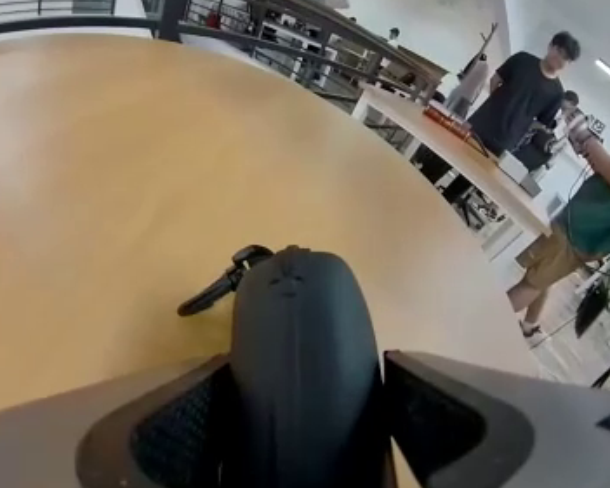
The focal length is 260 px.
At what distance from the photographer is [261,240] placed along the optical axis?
0.600 feet

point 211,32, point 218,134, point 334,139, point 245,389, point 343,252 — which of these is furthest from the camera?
point 211,32

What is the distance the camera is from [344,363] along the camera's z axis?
9.5 centimetres

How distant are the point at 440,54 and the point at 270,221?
606.1 centimetres

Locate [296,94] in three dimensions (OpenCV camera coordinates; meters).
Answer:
(-0.018, -0.311, 0.497)

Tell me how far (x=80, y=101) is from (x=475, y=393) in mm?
380

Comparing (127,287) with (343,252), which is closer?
(127,287)

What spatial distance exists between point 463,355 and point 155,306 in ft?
0.731

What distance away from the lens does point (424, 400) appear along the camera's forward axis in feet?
0.266

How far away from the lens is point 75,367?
8.5 cm

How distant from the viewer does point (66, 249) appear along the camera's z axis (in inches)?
4.54

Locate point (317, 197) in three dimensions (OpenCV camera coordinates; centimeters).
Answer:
(1.2, -4.6, 25.3)

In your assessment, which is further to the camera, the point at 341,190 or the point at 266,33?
the point at 266,33

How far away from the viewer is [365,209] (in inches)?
10.93

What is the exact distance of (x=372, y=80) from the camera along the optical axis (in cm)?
150.7

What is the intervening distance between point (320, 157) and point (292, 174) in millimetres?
77

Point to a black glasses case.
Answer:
(301, 377)

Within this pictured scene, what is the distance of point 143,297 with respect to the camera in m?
0.120
